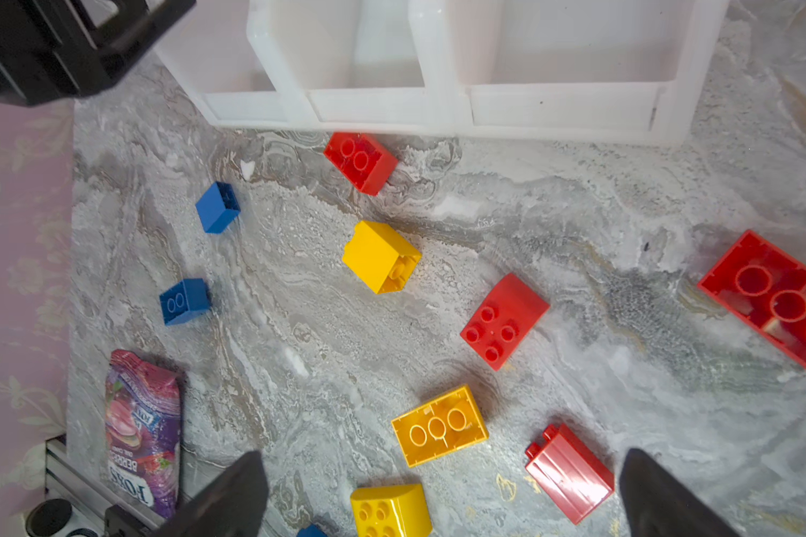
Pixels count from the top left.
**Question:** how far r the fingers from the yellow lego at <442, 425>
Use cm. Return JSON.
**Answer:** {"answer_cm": 15.4}

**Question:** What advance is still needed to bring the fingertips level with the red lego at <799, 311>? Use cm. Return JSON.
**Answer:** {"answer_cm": 7.0}

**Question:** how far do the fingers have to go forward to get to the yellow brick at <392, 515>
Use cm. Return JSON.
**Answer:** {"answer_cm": 9.2}

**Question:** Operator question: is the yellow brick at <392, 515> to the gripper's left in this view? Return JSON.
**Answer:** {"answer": true}

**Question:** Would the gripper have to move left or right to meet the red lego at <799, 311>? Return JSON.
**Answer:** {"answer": "right"}

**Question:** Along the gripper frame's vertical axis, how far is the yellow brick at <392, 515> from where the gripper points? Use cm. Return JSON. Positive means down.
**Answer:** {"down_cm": 17.6}

